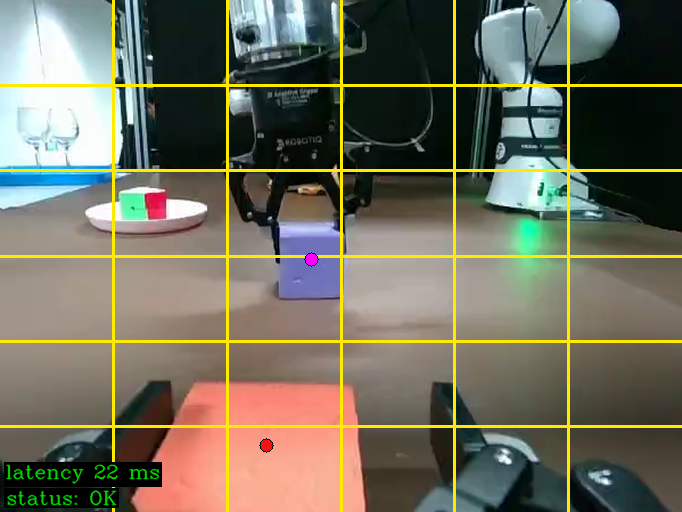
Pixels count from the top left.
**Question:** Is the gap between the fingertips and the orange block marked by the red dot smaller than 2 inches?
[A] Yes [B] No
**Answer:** A

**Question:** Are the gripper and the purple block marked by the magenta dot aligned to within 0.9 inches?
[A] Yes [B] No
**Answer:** A

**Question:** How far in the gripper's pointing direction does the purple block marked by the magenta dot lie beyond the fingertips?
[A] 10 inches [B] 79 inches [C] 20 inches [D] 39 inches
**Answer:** A

